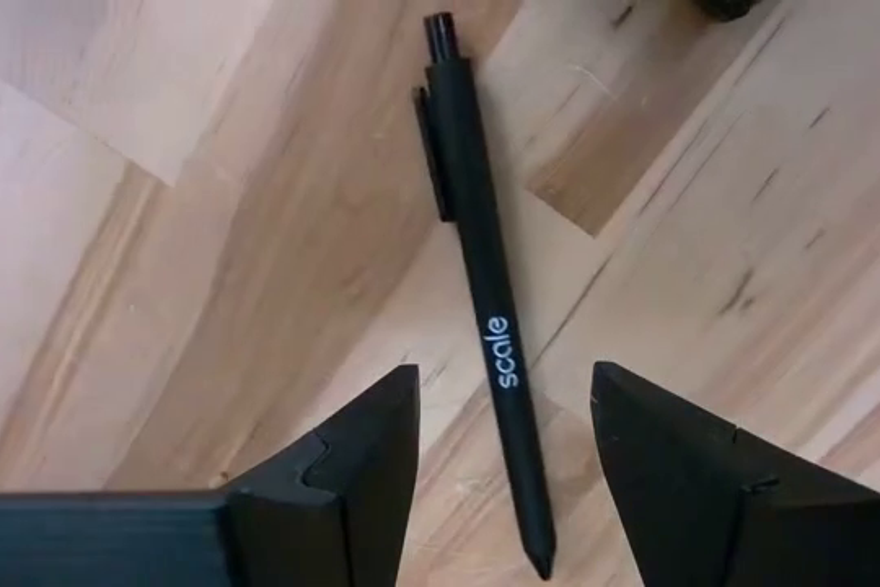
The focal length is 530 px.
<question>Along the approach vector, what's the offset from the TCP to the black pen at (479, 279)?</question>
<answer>2cm</answer>
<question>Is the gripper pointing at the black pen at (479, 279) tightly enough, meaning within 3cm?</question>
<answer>Yes</answer>
